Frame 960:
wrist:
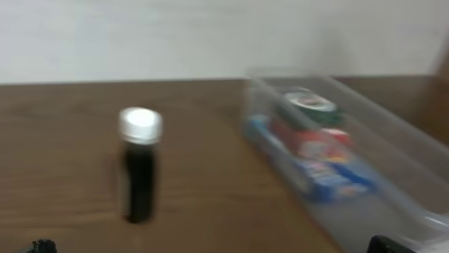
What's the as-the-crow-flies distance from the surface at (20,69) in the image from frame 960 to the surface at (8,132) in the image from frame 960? ~15.5 centimetres
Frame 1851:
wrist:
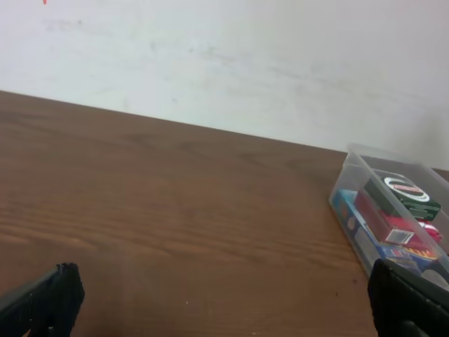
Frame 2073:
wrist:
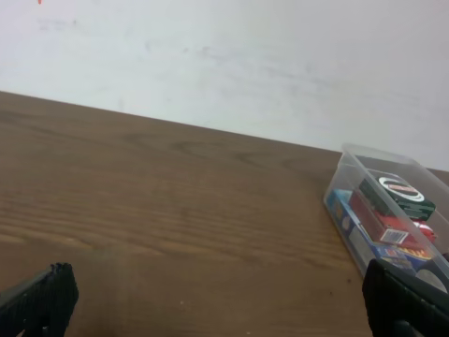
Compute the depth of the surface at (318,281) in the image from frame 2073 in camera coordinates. Estimated at 34.6 centimetres.
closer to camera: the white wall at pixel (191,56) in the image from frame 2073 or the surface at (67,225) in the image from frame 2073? The nearer one is the surface at (67,225) in the image from frame 2073.
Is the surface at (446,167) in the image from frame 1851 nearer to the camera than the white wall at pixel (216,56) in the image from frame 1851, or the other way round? The white wall at pixel (216,56) in the image from frame 1851 is closer to the camera.
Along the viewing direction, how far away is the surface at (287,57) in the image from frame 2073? Roughly 57.3 centimetres from the viewpoint.
